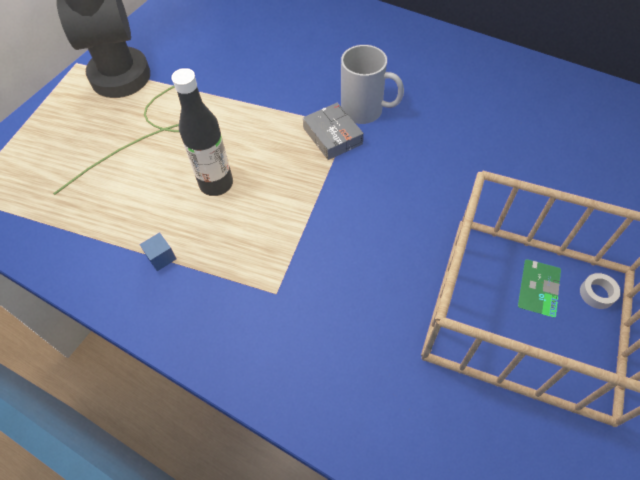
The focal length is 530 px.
<question>Roughly how far is the box at <333, 131> from the mug at <366, 87> in the actual scene?
[1] 9 cm [2] 18 cm [3] 2 cm [4] 5 cm</question>
<answer>1</answer>
<question>Now find how far the spot at pixel <466, 358> is from the spot at pixel <419, 215>.
[1] 27 cm [2] 15 cm</question>
<answer>1</answer>
<question>how far away is the box at <333, 131> from the camera in this shot
[1] 93 cm [2] 380 cm [3] 149 cm [4] 238 cm</question>
<answer>1</answer>
<question>Say the depth of the mug at <366, 87>.
[1] 91 cm [2] 11 cm [3] 22 cm [4] 45 cm</question>
<answer>1</answer>
